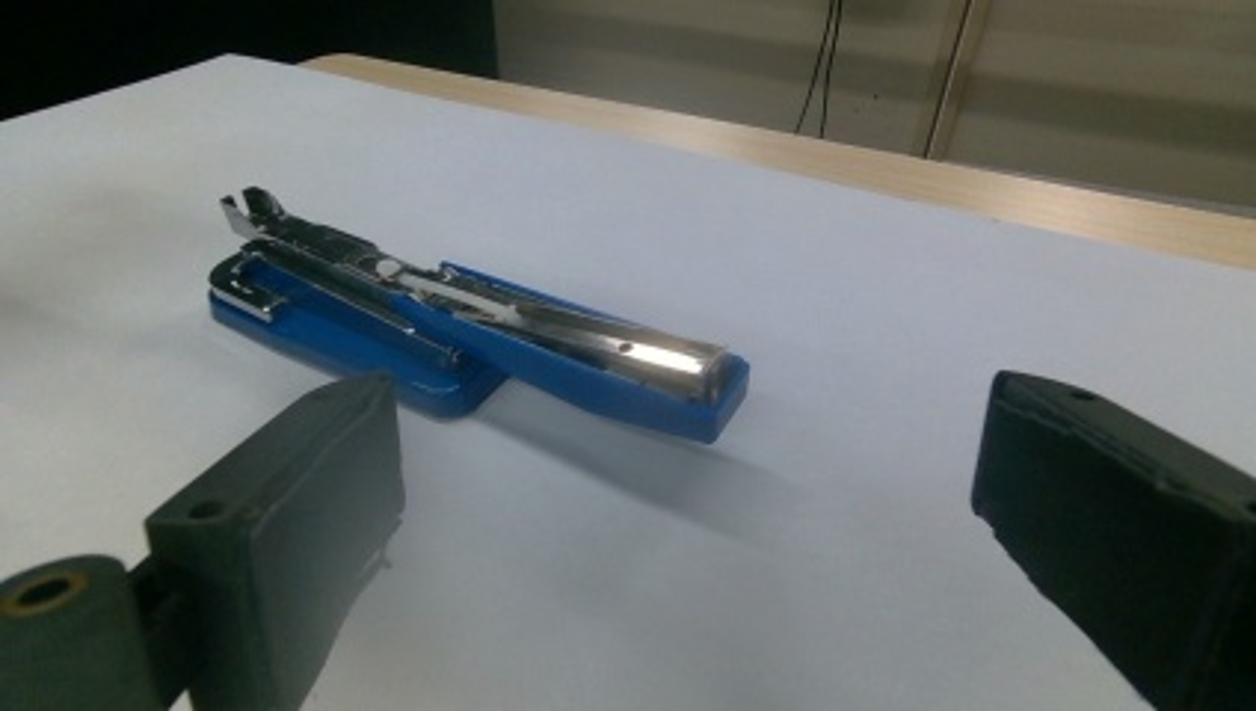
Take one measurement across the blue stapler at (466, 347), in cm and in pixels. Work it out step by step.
Actual span ≈ 4.6 cm
Endpoints: (444, 415), (490, 278)
Apparent span = √((490 − 444)² + (415 − 278)²) = 145 px
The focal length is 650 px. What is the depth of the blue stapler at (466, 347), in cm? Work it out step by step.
Depth = focal length × actual span / apparent span = 650 × 4.6 / 145 = 20.6 cm
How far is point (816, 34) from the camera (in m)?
1.255
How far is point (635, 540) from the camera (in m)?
0.170
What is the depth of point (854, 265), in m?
0.265
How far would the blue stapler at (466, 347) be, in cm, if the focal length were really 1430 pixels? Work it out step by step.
Depth = focal length × actual span / apparent span = 1430 × 4.6 / 145 = 45.4 cm
